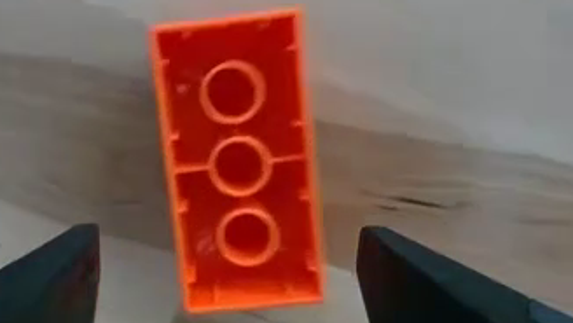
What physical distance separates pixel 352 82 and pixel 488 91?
0.108 feet

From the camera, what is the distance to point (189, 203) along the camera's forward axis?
0.124 metres

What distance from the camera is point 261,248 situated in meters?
0.126

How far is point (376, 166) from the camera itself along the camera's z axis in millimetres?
148

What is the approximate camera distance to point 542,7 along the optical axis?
145 millimetres

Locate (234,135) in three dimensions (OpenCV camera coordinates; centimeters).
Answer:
(-1.2, -0.6, 12.3)

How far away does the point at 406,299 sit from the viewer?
0.093m

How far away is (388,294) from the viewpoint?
0.322ft

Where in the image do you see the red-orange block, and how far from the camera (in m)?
(236, 166), 0.124 m

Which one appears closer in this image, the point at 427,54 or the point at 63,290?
the point at 63,290

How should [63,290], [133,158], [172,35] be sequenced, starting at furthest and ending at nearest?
[133,158] > [172,35] > [63,290]

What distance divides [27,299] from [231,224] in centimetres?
6.2

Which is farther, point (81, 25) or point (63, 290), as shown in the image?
point (81, 25)

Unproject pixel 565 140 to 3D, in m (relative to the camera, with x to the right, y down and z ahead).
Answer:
(0.067, -0.005, 0.151)

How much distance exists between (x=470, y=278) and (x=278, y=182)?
1.89 inches

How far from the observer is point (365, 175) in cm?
14.8

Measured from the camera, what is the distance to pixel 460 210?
152 millimetres

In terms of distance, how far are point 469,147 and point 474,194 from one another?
1.2 cm
